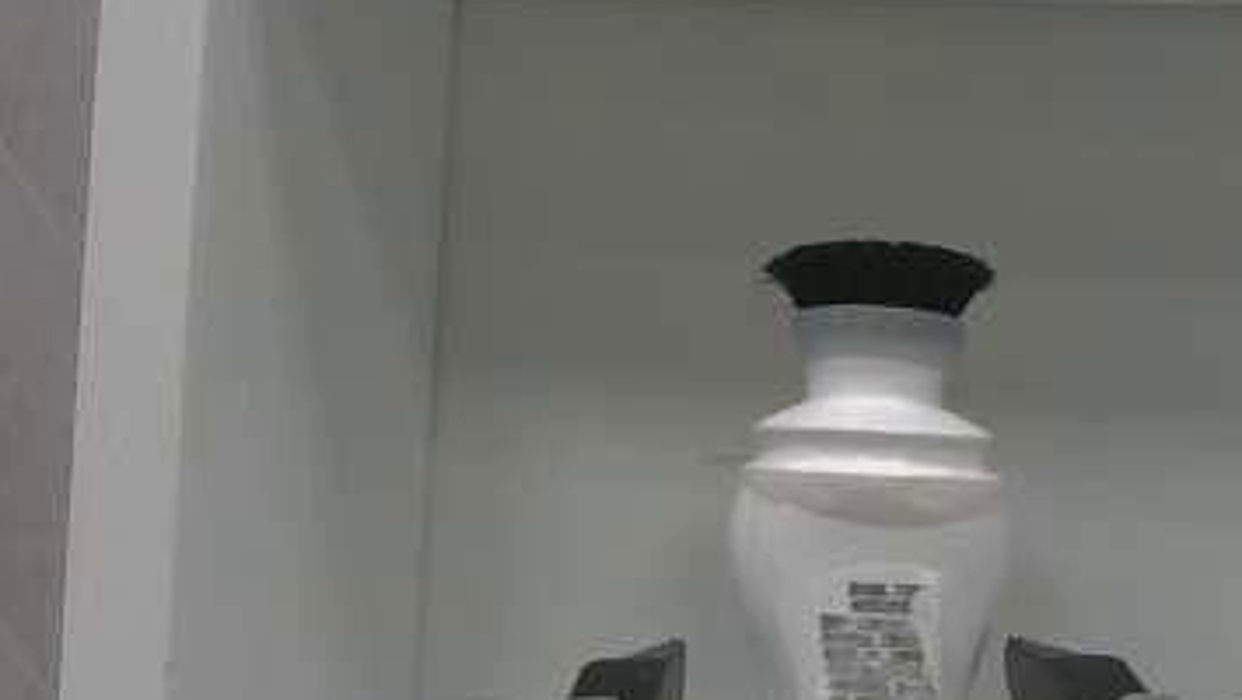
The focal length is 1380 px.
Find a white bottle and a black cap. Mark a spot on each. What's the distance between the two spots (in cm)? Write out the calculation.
White bottle: pixel (869, 526), depth: about 19.2 cm
Black cap: pixel (823, 274), depth: about 20.4 cm
Difference across the image: about 3.6 cm
Depth difference = 20.4 - 19.2 = 1.2 cm
Distance = sqrt(difference across the image^2 + depth difference^2) = sqrt(3.6^2 + 1.2^2) = 3.8 cm
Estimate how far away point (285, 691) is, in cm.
21.9
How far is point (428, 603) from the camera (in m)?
0.274
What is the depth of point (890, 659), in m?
0.192
